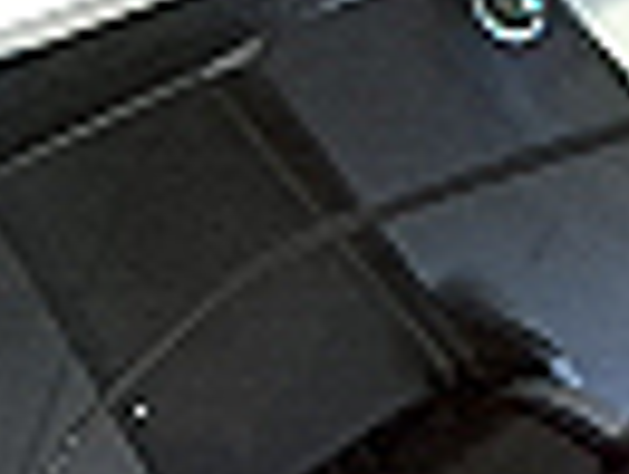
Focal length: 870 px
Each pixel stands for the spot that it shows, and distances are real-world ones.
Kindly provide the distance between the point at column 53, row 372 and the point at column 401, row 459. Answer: Somewhere around 0.178m.
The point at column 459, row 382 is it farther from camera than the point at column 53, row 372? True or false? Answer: True.
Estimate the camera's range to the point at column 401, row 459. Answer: Roughly 0.443m.
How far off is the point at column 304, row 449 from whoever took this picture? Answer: About 0.471m.
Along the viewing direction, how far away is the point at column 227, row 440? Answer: The camera is 0.460m from the point at column 227, row 440.
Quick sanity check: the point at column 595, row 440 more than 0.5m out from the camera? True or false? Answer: False.
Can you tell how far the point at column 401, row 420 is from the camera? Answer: 0.495m.
